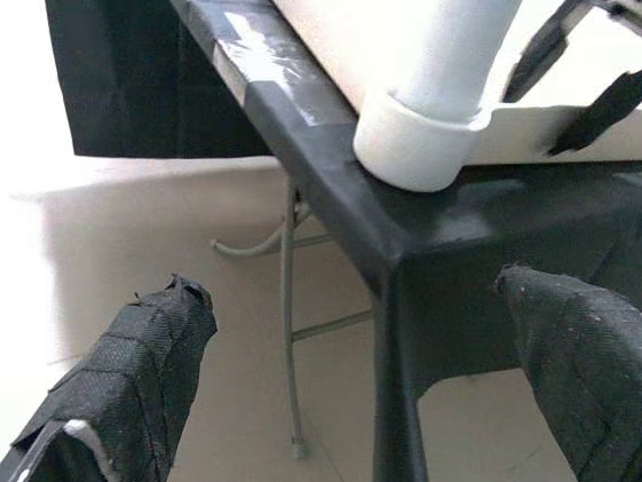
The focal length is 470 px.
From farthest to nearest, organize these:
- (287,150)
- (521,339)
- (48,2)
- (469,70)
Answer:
(48,2) > (287,150) > (469,70) > (521,339)

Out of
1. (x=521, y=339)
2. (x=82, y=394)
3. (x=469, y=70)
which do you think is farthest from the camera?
(x=469, y=70)

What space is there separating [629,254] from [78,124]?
0.96m

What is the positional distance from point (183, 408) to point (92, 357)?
0.90 inches

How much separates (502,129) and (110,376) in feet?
0.66

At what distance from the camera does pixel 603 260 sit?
0.25 meters

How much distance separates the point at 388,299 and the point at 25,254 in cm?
98.6

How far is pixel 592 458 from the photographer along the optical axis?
0.07 m

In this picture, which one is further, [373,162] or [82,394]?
[373,162]

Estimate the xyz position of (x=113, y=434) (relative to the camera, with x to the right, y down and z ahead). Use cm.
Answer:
(-2.8, 2.6, 6.2)

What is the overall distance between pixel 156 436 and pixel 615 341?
0.07 m

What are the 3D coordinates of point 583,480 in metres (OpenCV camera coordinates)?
(0.042, 0.039, 0.073)

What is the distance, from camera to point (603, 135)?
253 mm

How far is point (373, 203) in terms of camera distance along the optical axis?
200 millimetres

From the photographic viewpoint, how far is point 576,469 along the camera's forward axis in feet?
0.25

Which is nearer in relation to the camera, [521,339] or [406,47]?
[521,339]

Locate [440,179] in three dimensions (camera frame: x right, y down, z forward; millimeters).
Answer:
(52, -27, 203)

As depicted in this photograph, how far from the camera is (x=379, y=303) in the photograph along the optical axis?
0.18 m

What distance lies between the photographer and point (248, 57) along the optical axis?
273 mm

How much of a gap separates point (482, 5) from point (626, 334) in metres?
0.13

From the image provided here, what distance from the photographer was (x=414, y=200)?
205 mm

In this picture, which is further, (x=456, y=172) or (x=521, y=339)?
(x=456, y=172)

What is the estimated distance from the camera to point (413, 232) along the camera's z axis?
19.0 cm
